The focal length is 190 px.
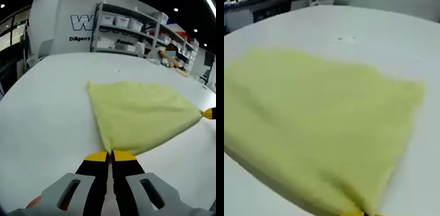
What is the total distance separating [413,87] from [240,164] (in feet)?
0.766

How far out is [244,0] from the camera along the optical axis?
224.9 centimetres

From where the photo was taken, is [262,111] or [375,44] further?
[375,44]

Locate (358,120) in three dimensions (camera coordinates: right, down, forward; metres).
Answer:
(0.026, 0.012, 0.183)

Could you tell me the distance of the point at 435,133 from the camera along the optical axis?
0.606 feet

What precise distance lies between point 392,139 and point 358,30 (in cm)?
42.5

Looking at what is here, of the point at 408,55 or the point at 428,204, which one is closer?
the point at 428,204

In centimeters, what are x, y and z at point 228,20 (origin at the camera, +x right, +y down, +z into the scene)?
(-135.0, -112.4, 195.6)

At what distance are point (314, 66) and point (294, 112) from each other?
11.3 cm

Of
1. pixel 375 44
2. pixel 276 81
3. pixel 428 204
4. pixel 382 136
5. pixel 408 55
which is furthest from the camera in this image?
pixel 375 44

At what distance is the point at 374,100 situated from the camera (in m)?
0.211

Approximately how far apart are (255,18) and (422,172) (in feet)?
7.429

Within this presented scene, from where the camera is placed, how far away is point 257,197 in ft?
0.446

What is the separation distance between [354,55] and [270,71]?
0.158 meters

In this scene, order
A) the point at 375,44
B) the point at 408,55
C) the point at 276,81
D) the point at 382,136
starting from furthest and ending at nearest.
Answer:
the point at 375,44, the point at 408,55, the point at 276,81, the point at 382,136

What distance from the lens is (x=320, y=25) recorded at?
22.01 inches

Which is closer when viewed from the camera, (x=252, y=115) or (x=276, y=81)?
(x=252, y=115)

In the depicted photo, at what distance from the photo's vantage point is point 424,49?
40.0 centimetres

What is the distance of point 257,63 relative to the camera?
1.021 feet

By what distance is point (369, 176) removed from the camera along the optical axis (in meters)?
0.131

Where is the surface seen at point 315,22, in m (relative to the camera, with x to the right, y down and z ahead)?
(-0.064, -0.297, 0.607)

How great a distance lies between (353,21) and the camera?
611mm
